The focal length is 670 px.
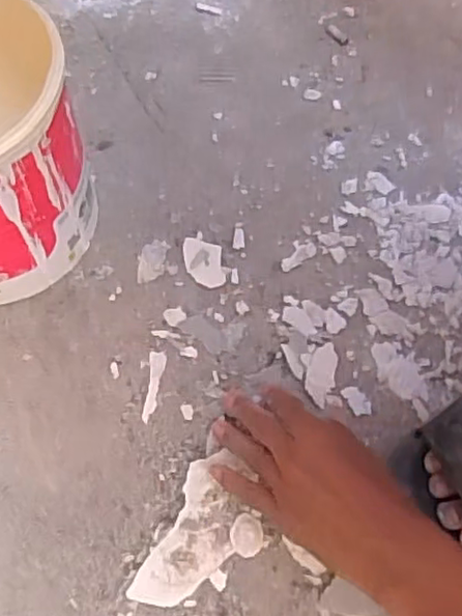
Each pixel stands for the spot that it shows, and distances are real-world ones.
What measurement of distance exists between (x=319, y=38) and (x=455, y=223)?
0.883 feet

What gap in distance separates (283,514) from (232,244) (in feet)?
0.78

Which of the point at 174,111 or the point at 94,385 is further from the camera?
the point at 174,111

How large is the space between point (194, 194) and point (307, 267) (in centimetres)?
12.2

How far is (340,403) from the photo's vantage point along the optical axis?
1.731 feet

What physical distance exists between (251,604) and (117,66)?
1.648 feet

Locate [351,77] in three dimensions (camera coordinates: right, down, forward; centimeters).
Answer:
(12.7, -24.3, 69.7)

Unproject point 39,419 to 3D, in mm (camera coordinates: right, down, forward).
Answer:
(-147, 85, 521)

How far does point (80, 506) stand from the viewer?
498 mm

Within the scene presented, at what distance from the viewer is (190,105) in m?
0.65

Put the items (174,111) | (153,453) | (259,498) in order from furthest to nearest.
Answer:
(174,111), (153,453), (259,498)

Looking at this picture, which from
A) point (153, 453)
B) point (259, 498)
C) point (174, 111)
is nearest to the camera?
point (259, 498)

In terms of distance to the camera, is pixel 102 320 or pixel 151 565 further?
pixel 102 320

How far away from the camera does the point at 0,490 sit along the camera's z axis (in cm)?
49.9

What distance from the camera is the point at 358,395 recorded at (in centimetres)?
53.1

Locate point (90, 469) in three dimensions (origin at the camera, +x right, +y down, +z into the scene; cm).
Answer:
(-10.5, 11.8, 50.8)

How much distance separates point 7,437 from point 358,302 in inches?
11.70

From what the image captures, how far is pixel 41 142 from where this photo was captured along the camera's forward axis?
17.14 inches

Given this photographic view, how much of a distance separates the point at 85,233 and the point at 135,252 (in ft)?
0.16

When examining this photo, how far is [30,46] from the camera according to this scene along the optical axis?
47.6 cm

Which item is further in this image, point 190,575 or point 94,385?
point 94,385

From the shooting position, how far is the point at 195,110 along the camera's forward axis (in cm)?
64.7

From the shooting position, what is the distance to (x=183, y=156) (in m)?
0.62
